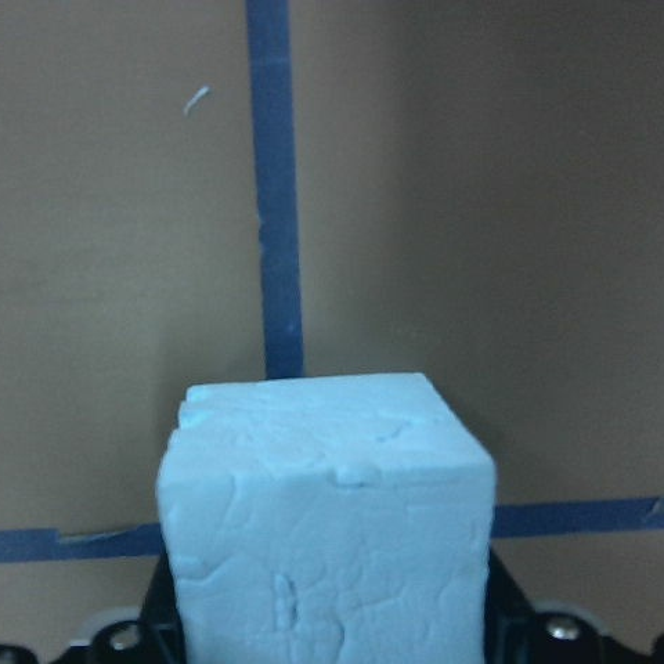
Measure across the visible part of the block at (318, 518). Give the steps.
Real span: about 5.6 cm
Edge pixels: (161, 518), (491, 518)
Span in the image = 491 - 161 = 330 px
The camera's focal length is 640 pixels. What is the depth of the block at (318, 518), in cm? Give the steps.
Distance from the camera = focal length * real span / span in the image = 640 * 5.6 / 330 = 10.9 cm
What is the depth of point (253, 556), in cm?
11.0
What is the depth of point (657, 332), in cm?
16.7
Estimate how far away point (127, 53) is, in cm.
14.9
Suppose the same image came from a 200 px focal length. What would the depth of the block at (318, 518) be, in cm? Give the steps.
Distance from the camera = focal length * real span / span in the image = 200 * 5.6 / 330 = 3.4 cm
